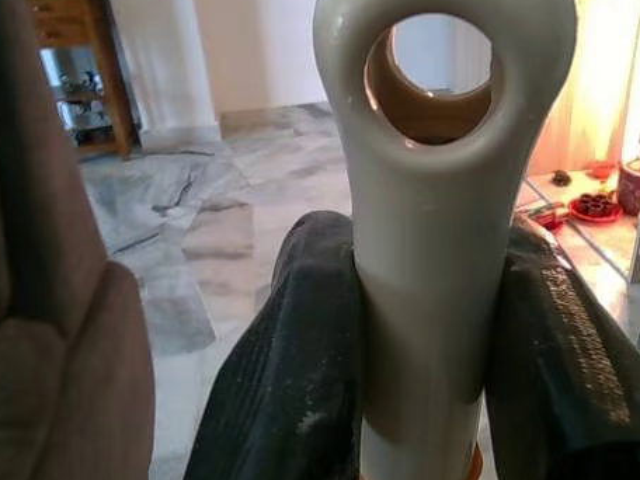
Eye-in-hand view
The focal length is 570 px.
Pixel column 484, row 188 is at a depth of 6.4 cm.
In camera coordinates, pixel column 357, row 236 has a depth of 7.6 cm.
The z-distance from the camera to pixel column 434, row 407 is 8.5 cm.
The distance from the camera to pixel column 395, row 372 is 8.0 cm.
